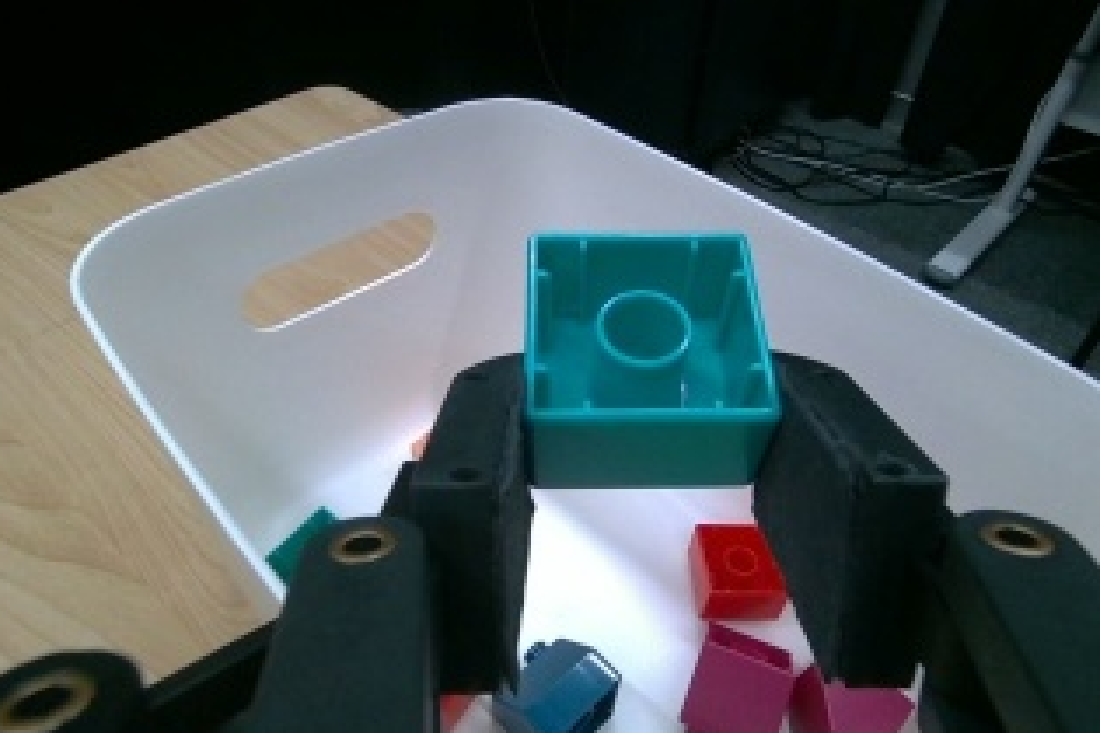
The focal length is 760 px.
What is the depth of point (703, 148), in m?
1.693
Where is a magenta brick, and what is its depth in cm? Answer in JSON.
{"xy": [735, 706], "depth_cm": 25.1}
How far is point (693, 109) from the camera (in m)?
1.555
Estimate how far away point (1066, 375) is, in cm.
19.5
